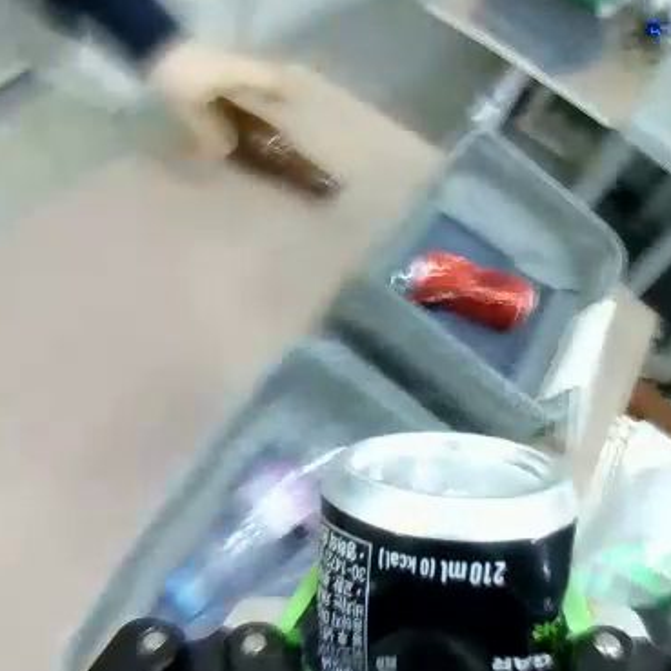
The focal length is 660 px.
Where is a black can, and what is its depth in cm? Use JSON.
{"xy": [448, 528], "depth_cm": 10.6}
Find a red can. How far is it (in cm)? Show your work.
Pixel: (493, 297)
Endpoints: (408, 269), (532, 310)
Size in pixels = √((532 - 408)² + (310 - 269)²) = 131 px
Real size ≈ 13.0 cm
Depth = focal length × real size / size in pixels = 660 × 13.0 / 131 = 65.5 cm
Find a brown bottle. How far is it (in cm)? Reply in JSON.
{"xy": [266, 151], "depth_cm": 64.2}
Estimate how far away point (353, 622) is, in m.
0.111
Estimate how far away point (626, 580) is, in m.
0.744
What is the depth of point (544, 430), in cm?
55.3
